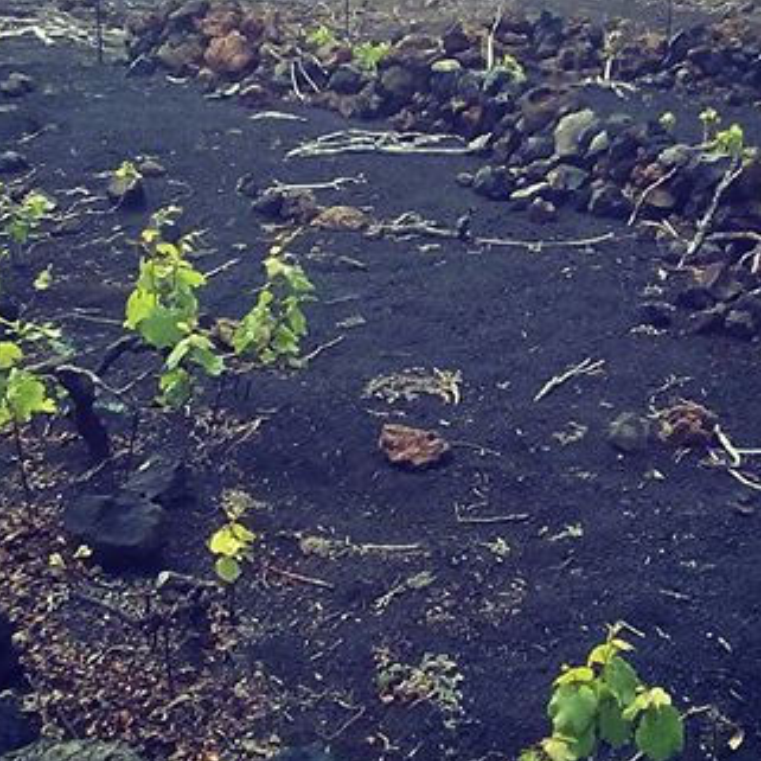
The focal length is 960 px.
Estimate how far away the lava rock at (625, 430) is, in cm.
588.7
